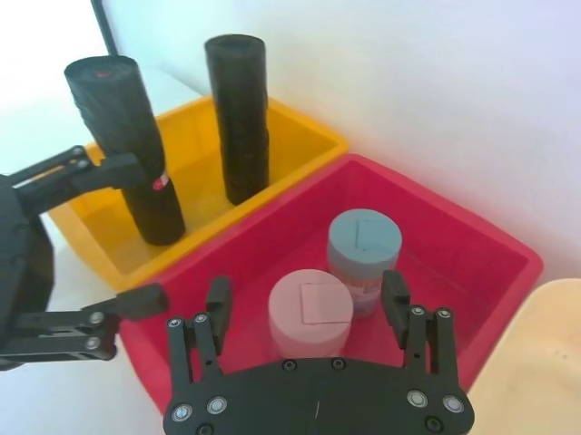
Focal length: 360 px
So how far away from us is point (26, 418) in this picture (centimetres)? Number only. 24.2
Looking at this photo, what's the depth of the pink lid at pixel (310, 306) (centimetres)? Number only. 20.4
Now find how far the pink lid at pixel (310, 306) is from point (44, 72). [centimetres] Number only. 72.6
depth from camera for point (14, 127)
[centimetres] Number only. 47.0
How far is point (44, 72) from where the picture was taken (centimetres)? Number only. 65.5
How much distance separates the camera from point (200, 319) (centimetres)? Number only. 14.3
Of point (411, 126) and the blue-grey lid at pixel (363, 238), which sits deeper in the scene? point (411, 126)
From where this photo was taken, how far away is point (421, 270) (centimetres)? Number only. 31.4
